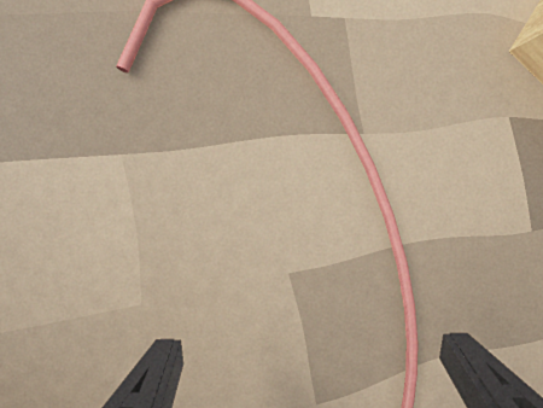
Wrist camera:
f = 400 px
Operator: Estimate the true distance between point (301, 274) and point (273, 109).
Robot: 7.0 cm
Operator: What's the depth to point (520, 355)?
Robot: 19.0 cm
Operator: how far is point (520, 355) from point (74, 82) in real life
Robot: 22.8 cm
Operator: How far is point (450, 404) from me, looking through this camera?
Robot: 17.8 cm
